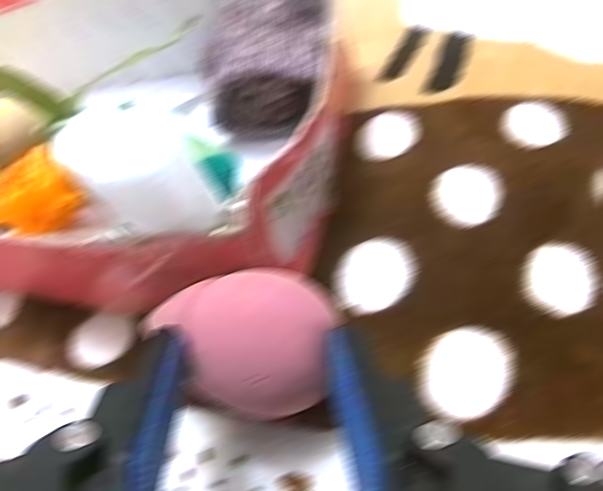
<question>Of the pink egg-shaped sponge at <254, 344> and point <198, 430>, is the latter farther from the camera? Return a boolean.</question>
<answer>True</answer>
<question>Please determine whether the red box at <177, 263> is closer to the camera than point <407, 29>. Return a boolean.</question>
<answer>True</answer>
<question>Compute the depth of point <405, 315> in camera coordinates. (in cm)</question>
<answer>15.9 centimetres.</answer>
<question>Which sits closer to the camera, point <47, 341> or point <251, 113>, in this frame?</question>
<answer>Point <47, 341>.</answer>
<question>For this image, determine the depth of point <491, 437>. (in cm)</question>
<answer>12.5 centimetres.</answer>
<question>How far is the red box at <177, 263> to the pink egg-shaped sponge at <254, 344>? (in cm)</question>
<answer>4.1 centimetres.</answer>
